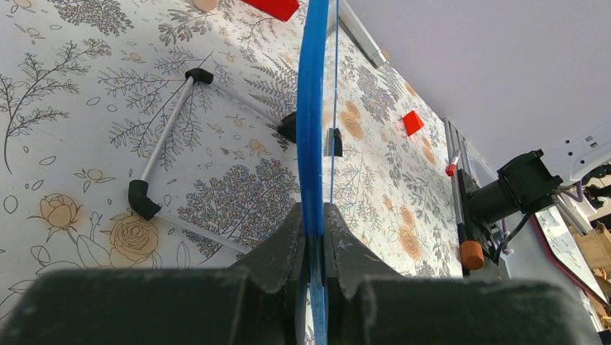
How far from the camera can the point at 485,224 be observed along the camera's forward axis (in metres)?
0.59

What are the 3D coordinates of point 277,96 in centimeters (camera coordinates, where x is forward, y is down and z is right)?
(39.3, -8.3, -3.0)

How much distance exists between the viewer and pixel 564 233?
3.355ft

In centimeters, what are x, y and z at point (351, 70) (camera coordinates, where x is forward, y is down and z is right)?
(59.6, -17.3, 7.9)

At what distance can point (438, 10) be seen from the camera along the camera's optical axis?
0.73 meters

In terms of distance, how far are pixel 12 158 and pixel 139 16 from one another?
0.18m

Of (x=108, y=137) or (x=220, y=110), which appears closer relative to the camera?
(x=108, y=137)

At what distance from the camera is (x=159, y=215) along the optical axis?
22.5cm

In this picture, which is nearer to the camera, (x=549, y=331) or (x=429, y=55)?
(x=549, y=331)

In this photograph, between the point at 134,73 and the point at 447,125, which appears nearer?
the point at 134,73

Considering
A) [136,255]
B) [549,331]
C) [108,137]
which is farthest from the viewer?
[108,137]

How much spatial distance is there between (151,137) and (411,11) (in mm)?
670

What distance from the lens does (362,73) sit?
0.62 m

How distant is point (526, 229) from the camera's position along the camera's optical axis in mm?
834

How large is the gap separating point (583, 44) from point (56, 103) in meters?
0.90

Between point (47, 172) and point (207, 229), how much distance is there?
3.73 inches

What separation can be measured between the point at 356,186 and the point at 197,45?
8.76 inches

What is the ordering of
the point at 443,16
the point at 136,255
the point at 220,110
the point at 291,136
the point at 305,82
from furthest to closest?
the point at 443,16
the point at 291,136
the point at 220,110
the point at 136,255
the point at 305,82

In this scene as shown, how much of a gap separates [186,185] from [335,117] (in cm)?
24.7

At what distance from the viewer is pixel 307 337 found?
25.0 cm

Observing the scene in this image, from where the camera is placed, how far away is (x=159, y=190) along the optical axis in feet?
0.77

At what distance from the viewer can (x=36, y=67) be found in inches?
8.75

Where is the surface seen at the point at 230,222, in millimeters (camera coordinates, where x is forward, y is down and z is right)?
(258, 36, -54)
